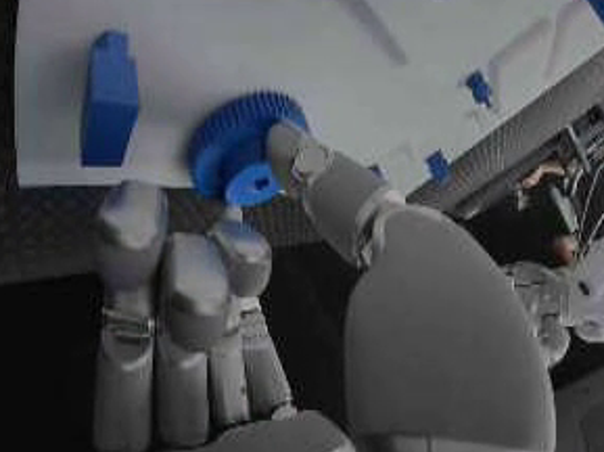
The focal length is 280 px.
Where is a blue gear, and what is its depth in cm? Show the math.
Pixel: (226, 157)
Edges: (218, 200), (270, 92)
Span in the image = √((270 − 218)² + (200 − 92)²) = 120 px
Actual span ≈ 5.1 cm
Depth = focal length × actual span ÷ span in the image = 280 × 5.1 ÷ 120 = 11.9 cm
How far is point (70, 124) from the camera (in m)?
0.08
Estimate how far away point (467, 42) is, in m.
0.12
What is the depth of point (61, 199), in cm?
10.9
